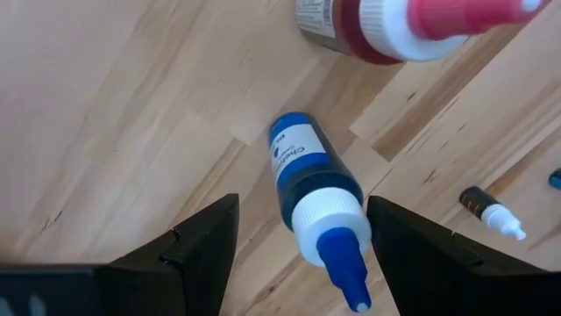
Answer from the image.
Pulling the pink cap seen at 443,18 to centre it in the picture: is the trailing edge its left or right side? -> right
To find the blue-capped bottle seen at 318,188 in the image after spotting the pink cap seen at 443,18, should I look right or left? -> left
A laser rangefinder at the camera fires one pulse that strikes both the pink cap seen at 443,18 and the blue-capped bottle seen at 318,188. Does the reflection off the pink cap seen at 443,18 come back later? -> no
